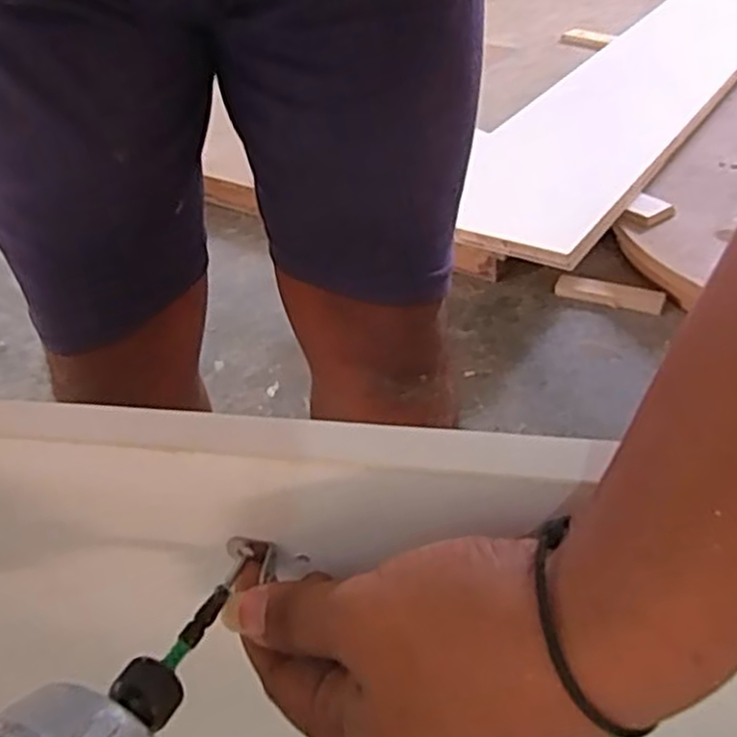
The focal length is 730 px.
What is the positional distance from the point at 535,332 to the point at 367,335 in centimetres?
77.4

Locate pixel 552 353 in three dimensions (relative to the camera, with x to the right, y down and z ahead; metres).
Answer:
(0.282, -0.023, 1.134)

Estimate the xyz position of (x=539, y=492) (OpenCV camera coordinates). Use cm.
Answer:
(4.9, 3.6, 21.4)

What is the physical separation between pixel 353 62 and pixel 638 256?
38.33 inches

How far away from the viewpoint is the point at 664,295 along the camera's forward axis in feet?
3.93

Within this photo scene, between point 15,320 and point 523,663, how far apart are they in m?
1.37

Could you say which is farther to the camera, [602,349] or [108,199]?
[602,349]

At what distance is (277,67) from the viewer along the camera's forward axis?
402mm

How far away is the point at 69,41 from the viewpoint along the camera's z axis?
383 millimetres

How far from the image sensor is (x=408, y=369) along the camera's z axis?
0.48m

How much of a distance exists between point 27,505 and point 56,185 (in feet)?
0.70

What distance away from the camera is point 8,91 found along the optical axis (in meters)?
0.39

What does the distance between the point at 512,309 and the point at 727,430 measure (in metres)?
1.11

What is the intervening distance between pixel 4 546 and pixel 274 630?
0.437 feet

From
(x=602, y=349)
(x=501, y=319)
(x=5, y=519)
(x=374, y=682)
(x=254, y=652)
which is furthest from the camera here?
(x=501, y=319)

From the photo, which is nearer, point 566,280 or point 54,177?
point 54,177

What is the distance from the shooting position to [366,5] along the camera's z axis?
376 millimetres

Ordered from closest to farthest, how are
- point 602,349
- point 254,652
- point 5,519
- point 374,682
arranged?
point 374,682 → point 254,652 → point 5,519 → point 602,349

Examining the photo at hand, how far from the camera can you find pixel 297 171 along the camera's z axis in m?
0.43

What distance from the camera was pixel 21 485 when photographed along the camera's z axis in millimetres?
260

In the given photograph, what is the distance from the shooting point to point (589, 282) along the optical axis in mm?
1254

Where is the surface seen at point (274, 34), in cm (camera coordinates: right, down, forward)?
(-5.1, -18.1, 39.1)

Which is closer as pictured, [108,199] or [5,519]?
[5,519]
